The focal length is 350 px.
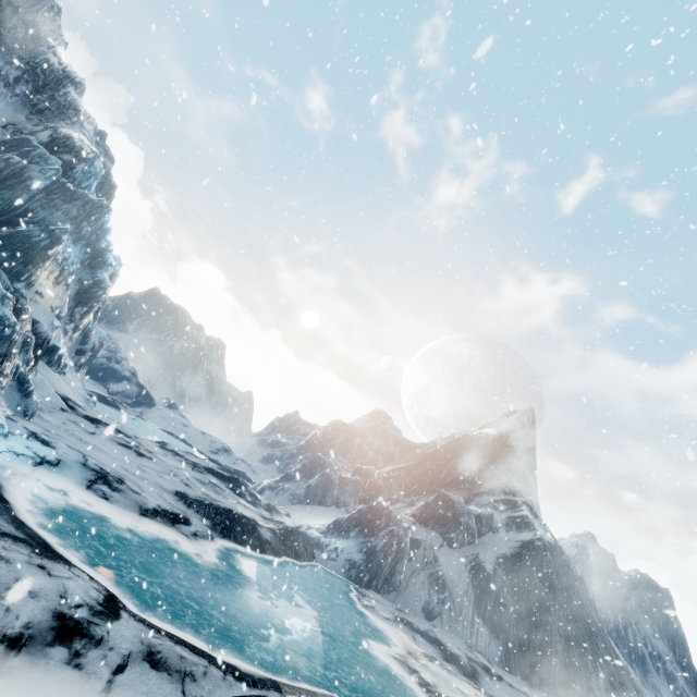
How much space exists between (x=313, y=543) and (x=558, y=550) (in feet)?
77.0

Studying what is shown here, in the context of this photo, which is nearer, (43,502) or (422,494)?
(43,502)

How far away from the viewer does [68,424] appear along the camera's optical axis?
1784 cm

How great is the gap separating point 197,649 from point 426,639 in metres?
16.7

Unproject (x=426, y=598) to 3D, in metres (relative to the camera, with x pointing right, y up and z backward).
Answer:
(5.74, -18.42, -25.69)

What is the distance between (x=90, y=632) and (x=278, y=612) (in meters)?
8.40

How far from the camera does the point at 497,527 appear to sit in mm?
36375

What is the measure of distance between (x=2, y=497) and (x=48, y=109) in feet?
126

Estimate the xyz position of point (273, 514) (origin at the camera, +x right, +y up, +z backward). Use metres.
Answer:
(-6.45, -14.35, -30.11)

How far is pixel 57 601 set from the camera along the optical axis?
5547 millimetres

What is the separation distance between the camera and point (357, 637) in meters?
14.2

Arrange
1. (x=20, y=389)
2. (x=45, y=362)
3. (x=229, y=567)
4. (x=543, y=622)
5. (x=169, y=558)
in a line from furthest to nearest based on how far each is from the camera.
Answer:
(x=543, y=622) → (x=45, y=362) → (x=20, y=389) → (x=229, y=567) → (x=169, y=558)

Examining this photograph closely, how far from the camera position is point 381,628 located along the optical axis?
1712cm

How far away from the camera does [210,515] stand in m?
16.4

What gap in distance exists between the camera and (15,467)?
33.2 ft

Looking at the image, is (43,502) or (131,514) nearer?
(43,502)

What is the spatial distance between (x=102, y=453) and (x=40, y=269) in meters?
16.4

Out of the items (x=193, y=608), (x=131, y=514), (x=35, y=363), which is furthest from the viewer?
(x=35, y=363)

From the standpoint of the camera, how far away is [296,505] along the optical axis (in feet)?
121

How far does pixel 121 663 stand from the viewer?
5371 millimetres

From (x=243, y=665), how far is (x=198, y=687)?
217 centimetres

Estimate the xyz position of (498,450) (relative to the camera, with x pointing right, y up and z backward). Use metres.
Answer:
(23.15, -15.74, -53.88)

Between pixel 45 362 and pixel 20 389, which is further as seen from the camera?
pixel 45 362
